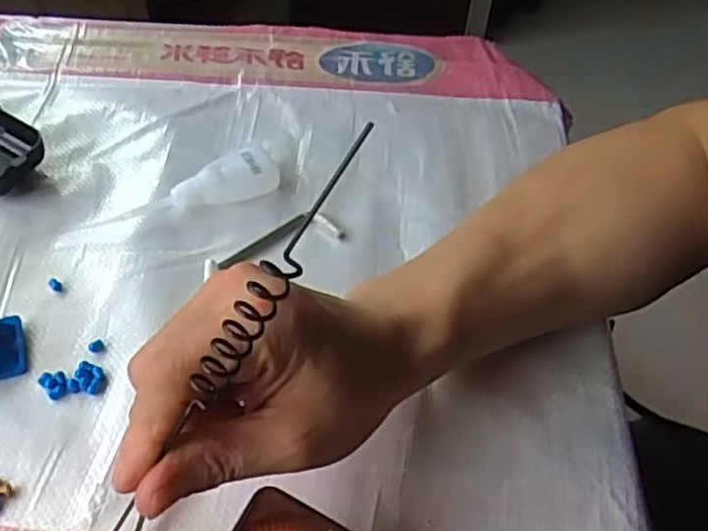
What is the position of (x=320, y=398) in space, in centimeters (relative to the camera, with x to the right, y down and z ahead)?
(-1.2, 4.7, 25.3)

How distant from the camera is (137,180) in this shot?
43.9 centimetres

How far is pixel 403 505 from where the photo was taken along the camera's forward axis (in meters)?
0.32

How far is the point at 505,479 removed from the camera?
330mm

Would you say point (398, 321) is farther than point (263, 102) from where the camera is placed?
No

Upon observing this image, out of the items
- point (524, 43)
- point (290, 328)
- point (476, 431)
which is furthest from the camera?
point (524, 43)

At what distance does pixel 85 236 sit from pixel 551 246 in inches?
10.17

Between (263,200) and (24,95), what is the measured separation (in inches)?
8.67

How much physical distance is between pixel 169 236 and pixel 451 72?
0.26m

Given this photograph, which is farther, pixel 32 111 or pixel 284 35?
pixel 284 35

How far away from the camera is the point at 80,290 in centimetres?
38.3

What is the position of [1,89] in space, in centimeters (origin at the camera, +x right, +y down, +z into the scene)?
(-26.7, -13.3, 50.4)

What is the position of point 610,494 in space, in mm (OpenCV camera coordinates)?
(112, 101, 327)

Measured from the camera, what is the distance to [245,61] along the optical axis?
1.721 ft

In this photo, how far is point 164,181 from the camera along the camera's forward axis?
17.02 inches

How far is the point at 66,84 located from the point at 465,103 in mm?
295

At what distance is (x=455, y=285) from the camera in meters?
0.31

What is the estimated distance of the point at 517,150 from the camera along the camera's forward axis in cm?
47.7

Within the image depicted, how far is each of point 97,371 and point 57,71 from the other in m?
0.27

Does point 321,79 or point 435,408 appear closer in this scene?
point 435,408

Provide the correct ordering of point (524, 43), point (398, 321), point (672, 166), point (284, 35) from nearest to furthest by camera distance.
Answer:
point (398, 321) → point (672, 166) → point (284, 35) → point (524, 43)

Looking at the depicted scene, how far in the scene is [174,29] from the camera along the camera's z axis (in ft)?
1.81

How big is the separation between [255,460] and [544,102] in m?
0.37
